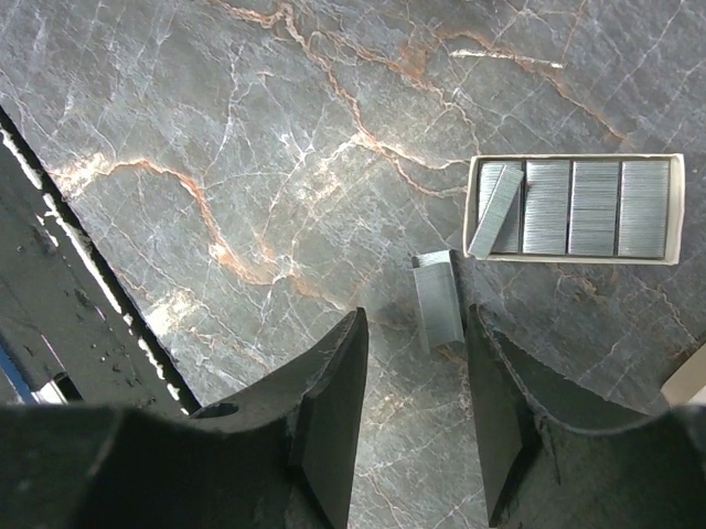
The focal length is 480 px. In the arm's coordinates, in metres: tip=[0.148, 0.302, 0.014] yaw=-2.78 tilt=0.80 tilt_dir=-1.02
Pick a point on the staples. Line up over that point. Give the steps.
Staples: at (573, 208)
Going straight down, the gripper lands at: (419, 316)
Gap right in the image ≈ 0.047 m
Gap up in the image ≈ 0.034 m
Image right, in the arm's axes = (cos(yaw), sin(yaw)) = (cos(-2.78), sin(-2.78)) = (-0.935, -0.354)
Image up, in the arm's axes = (-sin(yaw), cos(yaw)) = (0.354, -0.935)
Move = gap right × image right + gap up × image up = 0.047 × (-0.935, -0.354) + 0.034 × (0.354, -0.935) = (-0.032, -0.048) m
New position = tip + move = (0.148, 0.302) + (-0.032, -0.048) = (0.116, 0.254) m
Distance to move = √((-0.032)² + (-0.048)²) = 0.058 m
Lined up already (within 0.02 m)? 0.058 ≥ 0.02, so no
